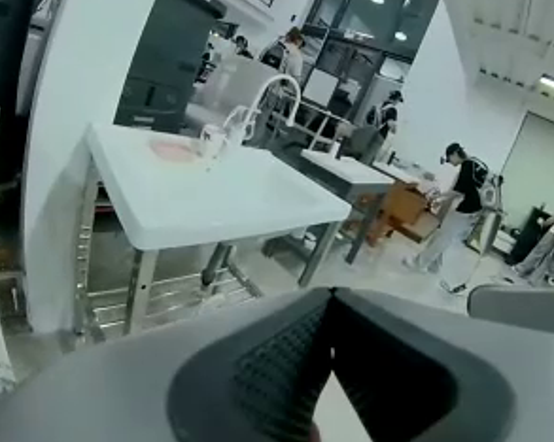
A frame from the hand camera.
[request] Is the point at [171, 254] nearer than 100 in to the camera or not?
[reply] yep
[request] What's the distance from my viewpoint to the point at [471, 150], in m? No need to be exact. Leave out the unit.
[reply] 4.29
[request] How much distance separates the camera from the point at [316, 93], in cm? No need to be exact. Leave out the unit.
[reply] 320
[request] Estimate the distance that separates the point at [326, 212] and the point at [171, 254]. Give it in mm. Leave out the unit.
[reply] 950
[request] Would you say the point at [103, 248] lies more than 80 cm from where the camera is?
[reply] yep
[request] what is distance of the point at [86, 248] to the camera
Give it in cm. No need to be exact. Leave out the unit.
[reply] 88
